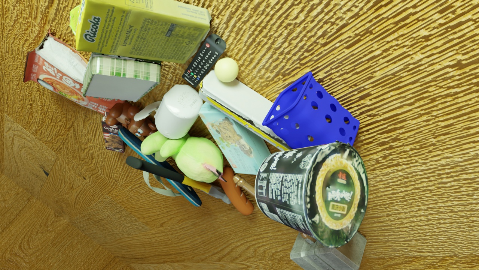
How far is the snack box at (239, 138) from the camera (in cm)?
67.7
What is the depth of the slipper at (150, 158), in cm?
90.5
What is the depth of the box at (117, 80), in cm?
64.8
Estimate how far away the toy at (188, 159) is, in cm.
76.2
